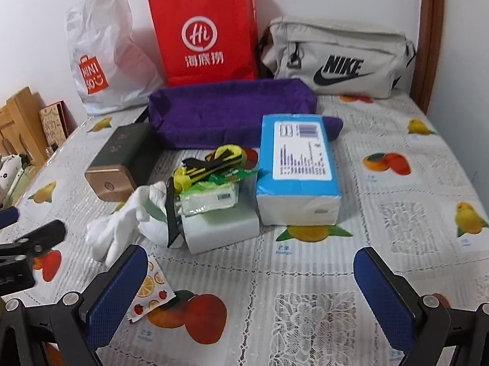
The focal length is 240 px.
1. The blue tissue pack @ (297, 184) width? (Unit: centimetres) Leave out the unit.
8.4
2. Which has the larger depth value, the blue tissue pack @ (297, 184) or the white pack @ (337, 57)?
white pack
